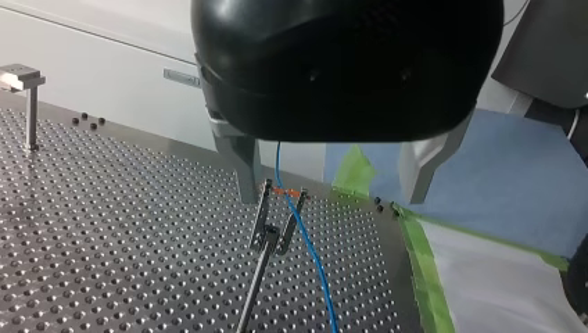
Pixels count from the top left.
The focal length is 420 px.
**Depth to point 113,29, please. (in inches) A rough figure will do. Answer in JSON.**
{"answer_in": 43}

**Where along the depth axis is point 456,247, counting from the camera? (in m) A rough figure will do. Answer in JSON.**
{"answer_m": 0.70}

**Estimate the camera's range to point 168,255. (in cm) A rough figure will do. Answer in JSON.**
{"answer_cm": 47}

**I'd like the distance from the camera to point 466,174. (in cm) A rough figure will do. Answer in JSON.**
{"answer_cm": 96}

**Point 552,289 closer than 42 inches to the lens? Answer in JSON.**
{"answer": true}

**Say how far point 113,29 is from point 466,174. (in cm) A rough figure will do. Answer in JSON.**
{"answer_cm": 96}

